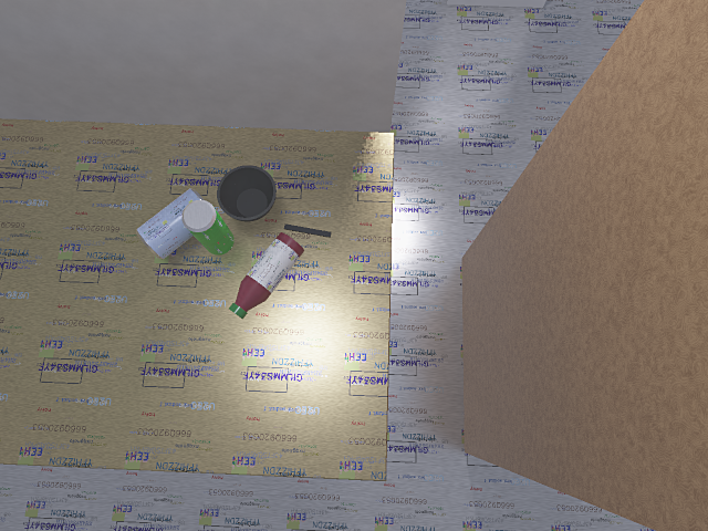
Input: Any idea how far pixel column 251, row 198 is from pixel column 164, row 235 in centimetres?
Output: 16.6
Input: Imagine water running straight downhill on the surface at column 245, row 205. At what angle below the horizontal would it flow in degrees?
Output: 0
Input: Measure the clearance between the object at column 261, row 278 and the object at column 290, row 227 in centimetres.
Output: 2.0
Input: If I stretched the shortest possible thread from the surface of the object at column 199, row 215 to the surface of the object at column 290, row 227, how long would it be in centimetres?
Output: 9.0
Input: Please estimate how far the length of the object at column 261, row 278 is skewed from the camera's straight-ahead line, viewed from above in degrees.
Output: 36
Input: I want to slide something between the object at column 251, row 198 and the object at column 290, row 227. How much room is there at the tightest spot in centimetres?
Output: 3.6
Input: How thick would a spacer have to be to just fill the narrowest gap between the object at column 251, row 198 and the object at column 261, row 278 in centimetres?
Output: 3.9
